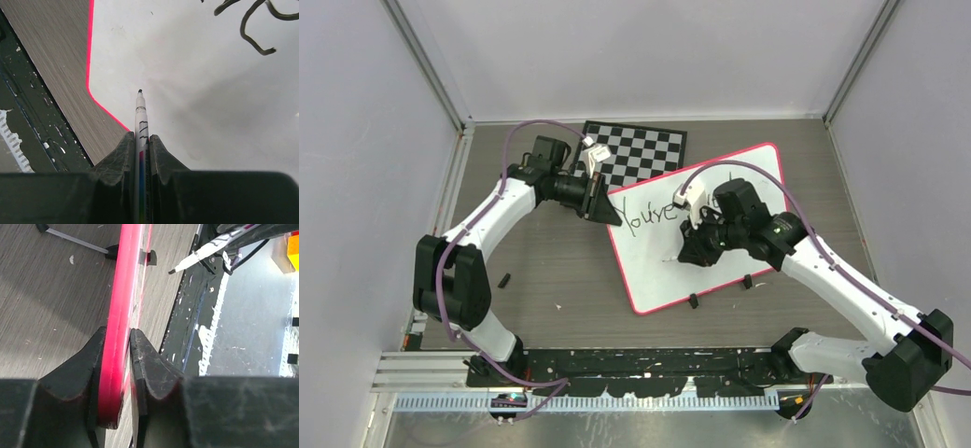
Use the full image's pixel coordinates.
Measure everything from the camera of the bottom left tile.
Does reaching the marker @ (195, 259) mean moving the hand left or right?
right
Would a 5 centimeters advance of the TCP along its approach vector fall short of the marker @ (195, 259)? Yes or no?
Yes.
